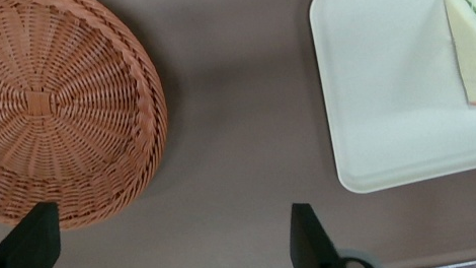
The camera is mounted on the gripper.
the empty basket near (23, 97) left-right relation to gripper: Left.
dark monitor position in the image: Not found.
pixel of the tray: (387, 88)
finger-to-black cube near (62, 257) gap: Can't see any black cube.
